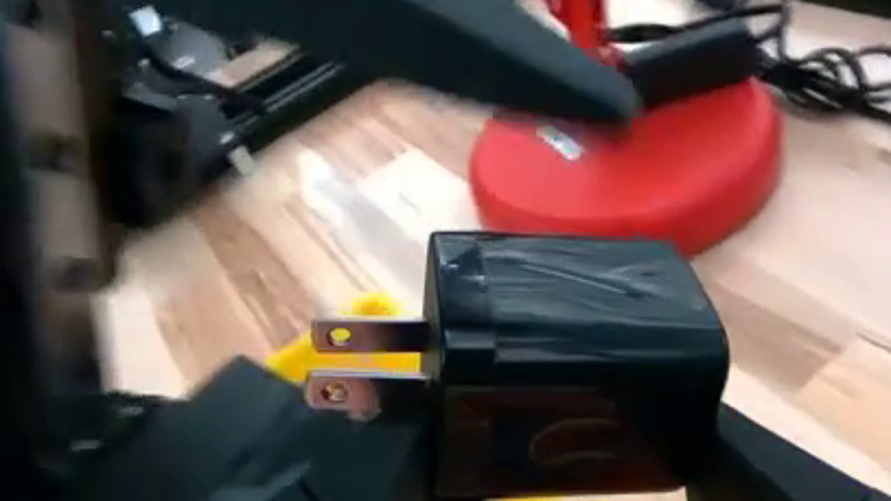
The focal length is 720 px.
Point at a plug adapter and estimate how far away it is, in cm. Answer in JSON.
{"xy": [568, 335], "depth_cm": 9.1}
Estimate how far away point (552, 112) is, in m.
0.073
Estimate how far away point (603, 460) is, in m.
0.095
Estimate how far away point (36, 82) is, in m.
0.096
